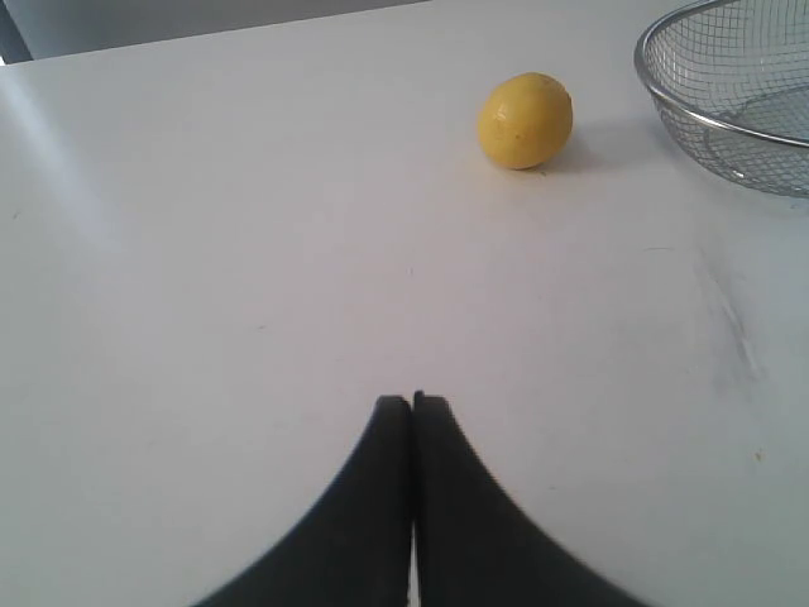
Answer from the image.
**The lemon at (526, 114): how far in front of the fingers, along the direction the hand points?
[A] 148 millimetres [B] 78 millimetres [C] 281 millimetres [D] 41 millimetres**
[C] 281 millimetres

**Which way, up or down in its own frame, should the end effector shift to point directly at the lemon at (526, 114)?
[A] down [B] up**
[B] up

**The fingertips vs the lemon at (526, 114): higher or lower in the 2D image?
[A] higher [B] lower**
[B] lower

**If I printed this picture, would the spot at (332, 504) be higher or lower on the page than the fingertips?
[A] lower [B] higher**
[A] lower

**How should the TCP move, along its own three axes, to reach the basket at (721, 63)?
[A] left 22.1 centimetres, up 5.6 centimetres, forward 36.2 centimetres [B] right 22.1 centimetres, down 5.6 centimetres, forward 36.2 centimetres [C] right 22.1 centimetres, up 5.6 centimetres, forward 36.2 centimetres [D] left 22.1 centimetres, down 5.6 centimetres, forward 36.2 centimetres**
[C] right 22.1 centimetres, up 5.6 centimetres, forward 36.2 centimetres

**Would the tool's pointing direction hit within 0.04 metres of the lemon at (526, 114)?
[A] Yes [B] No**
[B] No

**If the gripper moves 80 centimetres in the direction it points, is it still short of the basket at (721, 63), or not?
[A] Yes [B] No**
[B] No

